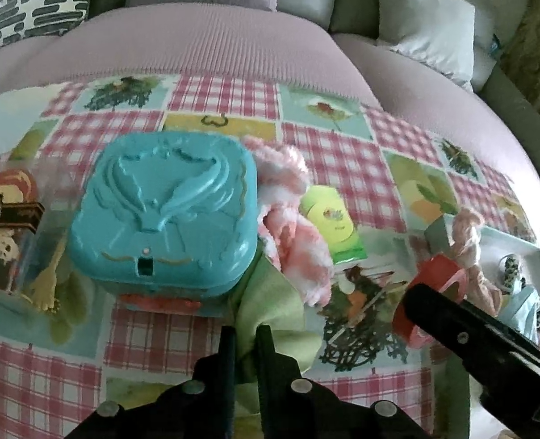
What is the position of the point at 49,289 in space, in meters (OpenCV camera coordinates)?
(-0.152, 0.042, 0.140)

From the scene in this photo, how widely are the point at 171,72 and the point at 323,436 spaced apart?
417mm

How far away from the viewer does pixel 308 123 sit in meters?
0.298

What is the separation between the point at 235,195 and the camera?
114 mm

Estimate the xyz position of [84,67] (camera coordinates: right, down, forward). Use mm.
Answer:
(-285, -265, 321)

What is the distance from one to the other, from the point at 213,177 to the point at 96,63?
0.412 m

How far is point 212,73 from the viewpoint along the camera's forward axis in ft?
1.153

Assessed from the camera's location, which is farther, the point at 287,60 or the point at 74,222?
the point at 287,60

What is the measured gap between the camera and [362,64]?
1.903 ft

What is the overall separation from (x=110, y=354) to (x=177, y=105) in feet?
0.821

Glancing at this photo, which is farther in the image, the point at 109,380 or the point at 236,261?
the point at 109,380

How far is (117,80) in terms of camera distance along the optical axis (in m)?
0.286

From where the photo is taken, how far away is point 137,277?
9.1cm

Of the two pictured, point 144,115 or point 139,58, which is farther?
point 139,58

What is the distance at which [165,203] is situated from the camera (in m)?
0.102

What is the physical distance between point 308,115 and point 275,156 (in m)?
0.173

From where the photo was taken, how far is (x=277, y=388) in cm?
7.1

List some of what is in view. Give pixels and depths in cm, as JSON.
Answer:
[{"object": "teal box", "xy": [164, 211], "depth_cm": 10.0}]
